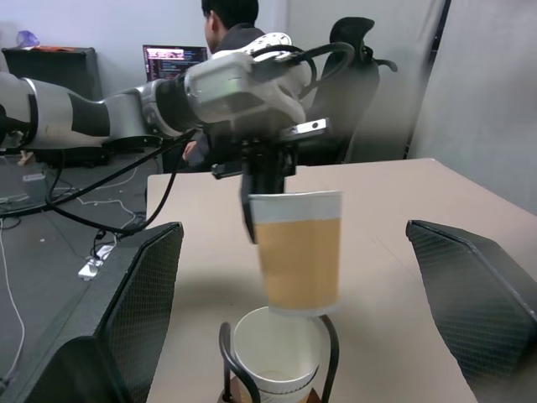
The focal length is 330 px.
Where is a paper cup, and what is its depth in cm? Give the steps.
Location: (297, 226)
Endpoints: (259, 256), (339, 253)
Size in the image = sqrt((339 - 259)**2 + (256 - 253)**2) = 80 px
Real size ~ 6.3 cm
Depth = focal length * real size / size in the image = 330 * 6.3 / 80 = 26.0 cm
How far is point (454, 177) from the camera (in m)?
0.899
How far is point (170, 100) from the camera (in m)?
0.340
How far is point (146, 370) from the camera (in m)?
0.070
